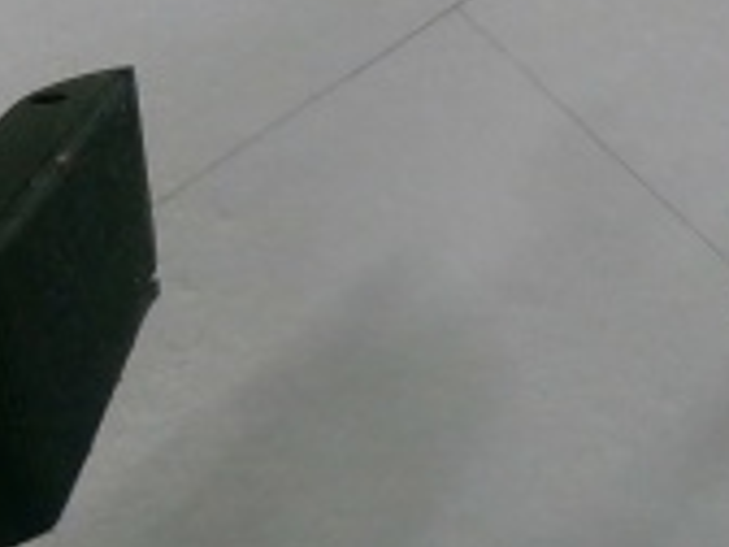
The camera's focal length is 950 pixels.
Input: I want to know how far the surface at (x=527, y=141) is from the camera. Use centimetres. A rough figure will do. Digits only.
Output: 15
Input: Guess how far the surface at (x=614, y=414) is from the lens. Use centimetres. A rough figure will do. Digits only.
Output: 13
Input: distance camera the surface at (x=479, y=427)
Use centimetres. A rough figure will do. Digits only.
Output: 13
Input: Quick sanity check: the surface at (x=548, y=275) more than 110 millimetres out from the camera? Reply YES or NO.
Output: YES
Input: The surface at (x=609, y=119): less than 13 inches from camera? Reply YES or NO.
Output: YES
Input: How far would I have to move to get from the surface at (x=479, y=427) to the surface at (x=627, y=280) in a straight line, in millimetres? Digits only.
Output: 32
